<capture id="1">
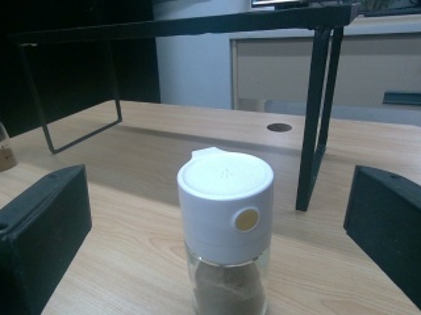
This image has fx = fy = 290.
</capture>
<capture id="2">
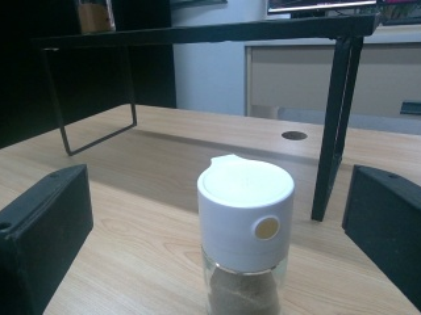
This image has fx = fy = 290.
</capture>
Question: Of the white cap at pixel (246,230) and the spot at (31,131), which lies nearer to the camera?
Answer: white cap at pixel (246,230)

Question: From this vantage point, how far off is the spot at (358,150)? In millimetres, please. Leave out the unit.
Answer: 647

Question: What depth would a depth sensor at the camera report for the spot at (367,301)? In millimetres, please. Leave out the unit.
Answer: 291

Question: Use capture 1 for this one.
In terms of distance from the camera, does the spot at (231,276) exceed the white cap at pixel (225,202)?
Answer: Yes

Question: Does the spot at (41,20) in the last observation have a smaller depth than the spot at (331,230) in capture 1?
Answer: No

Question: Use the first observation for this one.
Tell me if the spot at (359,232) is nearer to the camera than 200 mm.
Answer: Yes

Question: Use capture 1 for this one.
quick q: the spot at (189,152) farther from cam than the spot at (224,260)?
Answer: Yes

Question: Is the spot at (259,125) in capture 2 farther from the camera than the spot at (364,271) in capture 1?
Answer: Yes

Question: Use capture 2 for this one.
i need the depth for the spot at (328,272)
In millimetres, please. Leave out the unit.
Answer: 326

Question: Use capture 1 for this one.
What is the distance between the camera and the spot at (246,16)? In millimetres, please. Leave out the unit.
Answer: 319

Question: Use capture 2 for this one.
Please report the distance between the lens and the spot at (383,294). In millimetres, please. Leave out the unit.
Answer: 298

